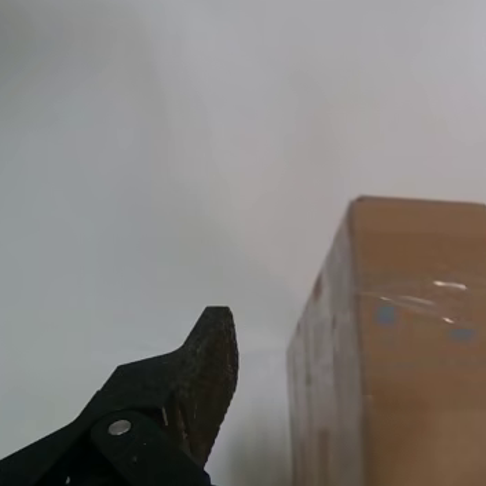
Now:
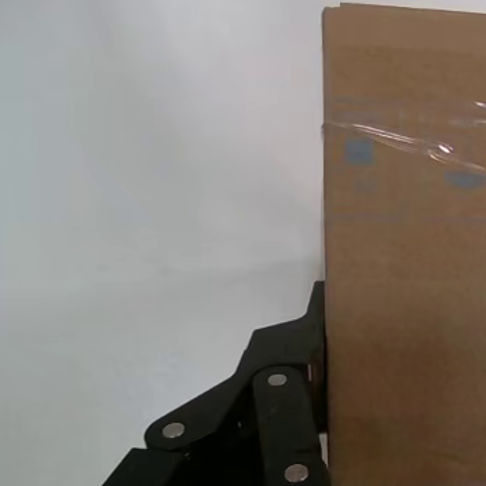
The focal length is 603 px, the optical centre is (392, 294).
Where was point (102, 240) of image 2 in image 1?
[162, 338]
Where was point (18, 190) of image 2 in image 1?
[93, 291]
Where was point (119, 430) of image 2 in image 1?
out of view
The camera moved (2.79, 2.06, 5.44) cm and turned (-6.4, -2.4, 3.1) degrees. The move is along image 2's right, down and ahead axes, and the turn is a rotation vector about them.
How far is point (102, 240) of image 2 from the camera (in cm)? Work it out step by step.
Same point in image 1: (162, 338)
Lens distortion: small
Corrected for the turn = (162, 338) rotated by (6.4, 2.4, -3.1) degrees = (192, 282)
Disparity in x = 192 − 102 = 90 px
Pixels from centre = 192 − 392 = -200 px
Depth = (focal length × move right − pixels from centre × move ahead) / disparity = (603 × 2.79 − (-200) × 5.44) / 90 = (1682.37 − (-1088)) / 90 = 2770.37 / 90 = 30.8 cm
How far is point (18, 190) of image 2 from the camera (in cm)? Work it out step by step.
Same point in image 1: (93, 291)
Lens distortion: small
Corrected for the turn = (93, 291) rotated by (6.4, 2.4, -3.1) degrees = (121, 239)
Disparity in x = 121 − 18 = 103 px
Pixels from centre = 121 − 392 = -271 px
Depth = (focal length × move right − pixels from centre × move ahead) / disparity = (603 × 2.79 − (-271) × 5.44) / 103 = (1682.37 − (-1474.24)) / 103 = 3156.61 / 103 = 30.6 cm
